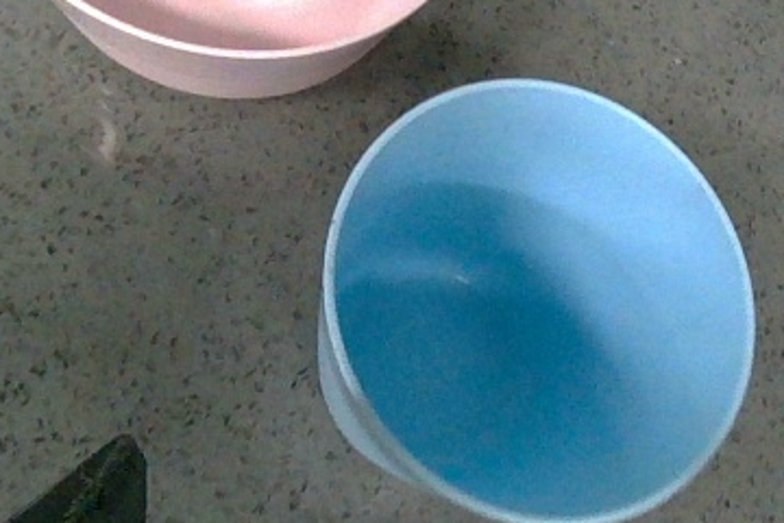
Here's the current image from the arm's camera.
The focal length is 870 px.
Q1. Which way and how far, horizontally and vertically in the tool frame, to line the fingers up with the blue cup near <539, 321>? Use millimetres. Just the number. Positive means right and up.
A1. [19, -52]

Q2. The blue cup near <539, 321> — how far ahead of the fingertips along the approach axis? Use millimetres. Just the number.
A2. 104

